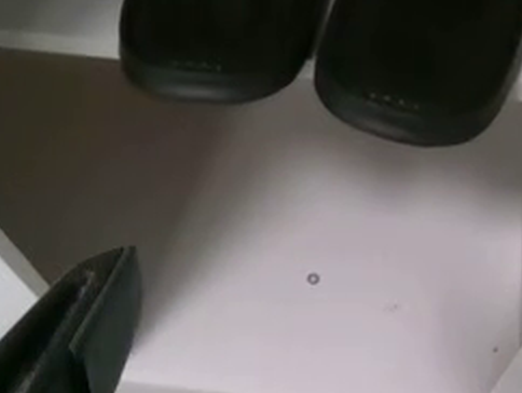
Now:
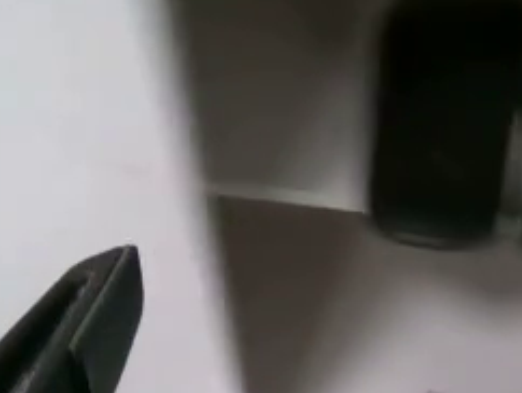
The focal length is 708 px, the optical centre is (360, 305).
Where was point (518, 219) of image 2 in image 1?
[312, 61]
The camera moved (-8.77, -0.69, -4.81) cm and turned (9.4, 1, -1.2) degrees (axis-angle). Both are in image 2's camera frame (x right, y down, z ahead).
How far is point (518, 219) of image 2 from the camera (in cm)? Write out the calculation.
Match in image 1: (312, 61)
Lens distortion: small
With the camera's turn undone = (312, 61) rotated by (-9.4, -1, 1.2) degrees = (306, 184)
Disparity in x = 306 - 518 = -212 px
Pixels from centre = 306 - 360 = -54 px
Depth = (focal length · move right - pixels from centre · move ahead) / disparity = (708 · (-8.77) - (-54) · (-4.81)) / (-212) = (-6209.16 - 259.74) / (-212) = -6468.9 / (-212) = 30.5 cm
